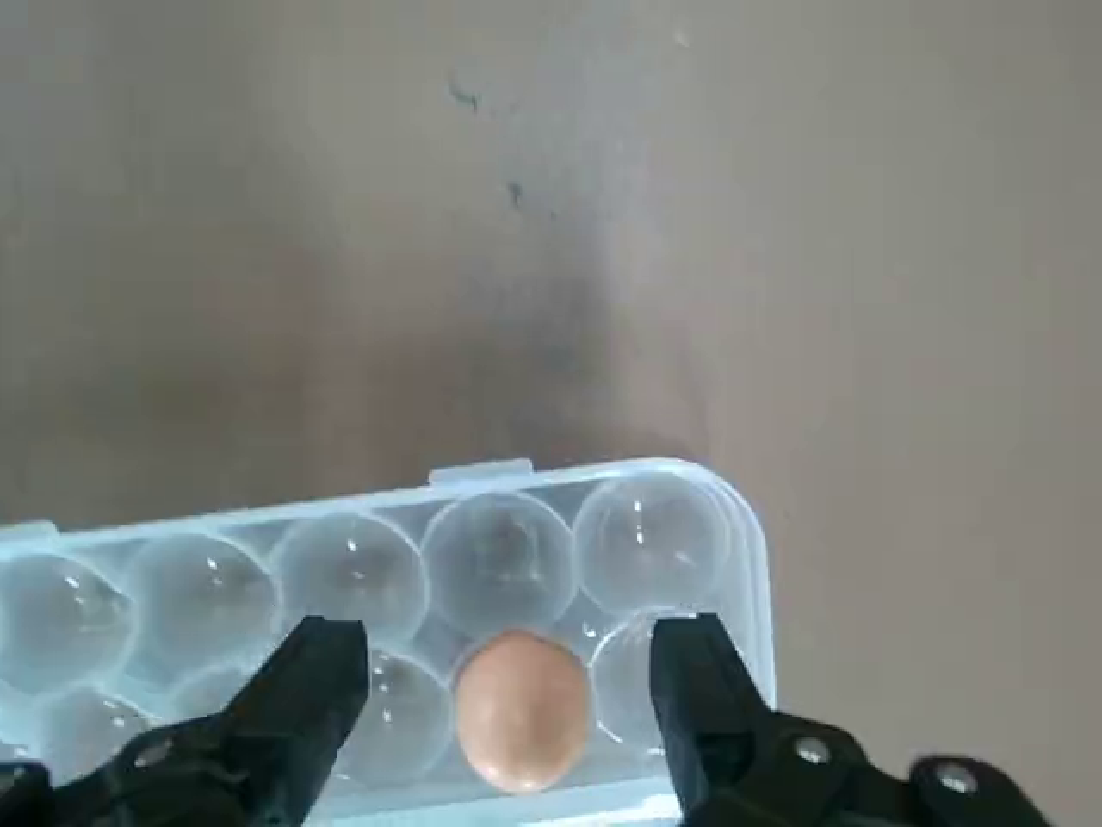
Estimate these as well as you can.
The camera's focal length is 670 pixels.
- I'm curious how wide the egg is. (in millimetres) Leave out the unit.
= 43
